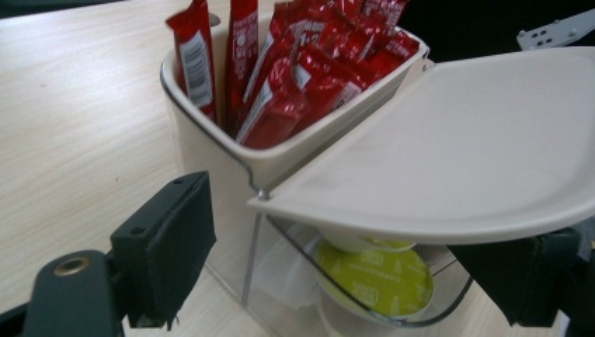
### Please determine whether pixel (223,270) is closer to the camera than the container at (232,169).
no

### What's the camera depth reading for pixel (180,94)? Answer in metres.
0.114

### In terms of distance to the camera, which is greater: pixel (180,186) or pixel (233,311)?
pixel (233,311)

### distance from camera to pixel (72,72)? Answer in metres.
0.303

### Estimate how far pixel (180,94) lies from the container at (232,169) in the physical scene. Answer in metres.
0.036

